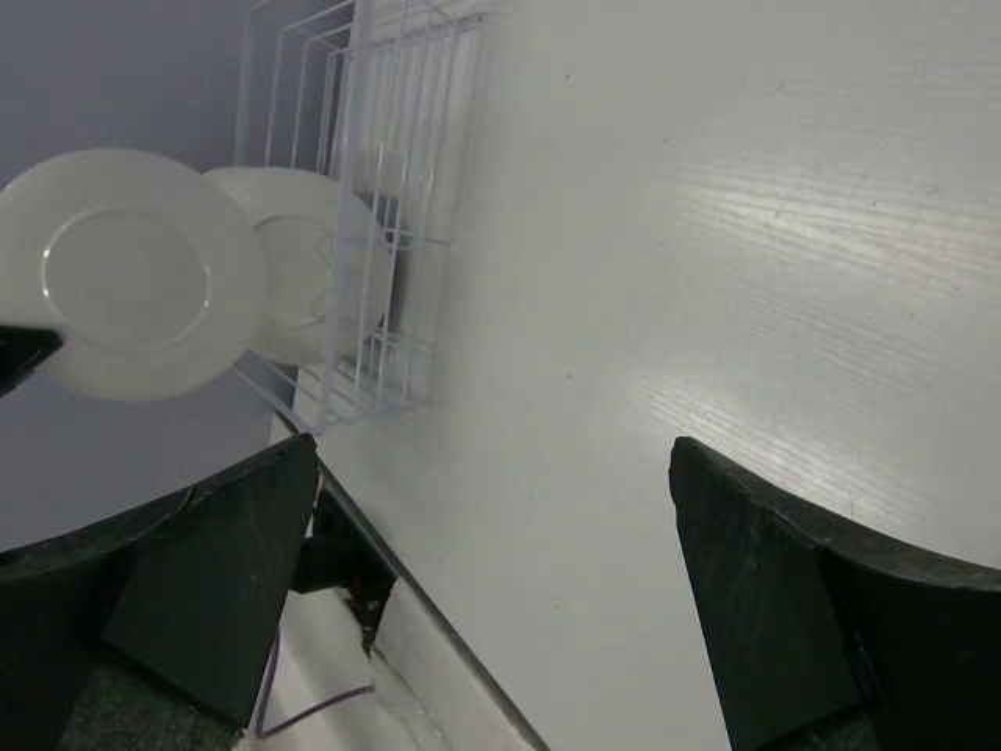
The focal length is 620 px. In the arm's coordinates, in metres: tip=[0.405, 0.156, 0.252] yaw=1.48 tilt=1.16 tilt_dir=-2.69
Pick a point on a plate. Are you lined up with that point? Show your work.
Plate: pixel (130, 257)
Where the gripper would land if lowered vertically: (874, 420)
Gap right in the picture ≈ -0.428 m
Gap up in the picture ≈ 0.117 m
Picture right, in the arm's axes = (cos(yaw), sin(yaw)) = (cos(1.48), sin(1.48)) = (0.091, 0.996)
Picture up, in the arm's axes = (-sin(yaw), cos(yaw)) = (-0.996, 0.091)
Move = gap right × picture right + gap up × picture up = -0.428 × (0.091, 0.996) + 0.117 × (-0.996, 0.091) = (-0.155, -0.416) m
Target = tip + move = (0.405, 0.156) + (-0.155, -0.416) = (0.250, -0.260) m
Distance to move = √((-0.155)² + (-0.416)²) = 0.444 m
Lined up (within 0.02 m)? 0.444 ≥ 0.02, so no
